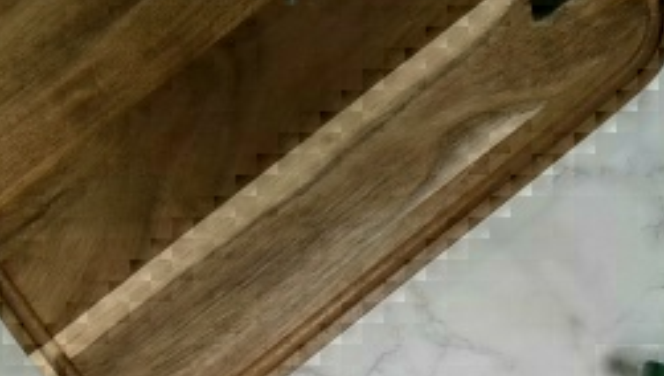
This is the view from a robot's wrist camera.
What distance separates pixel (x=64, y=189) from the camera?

It's 425 mm away.

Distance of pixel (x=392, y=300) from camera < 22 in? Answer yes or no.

yes

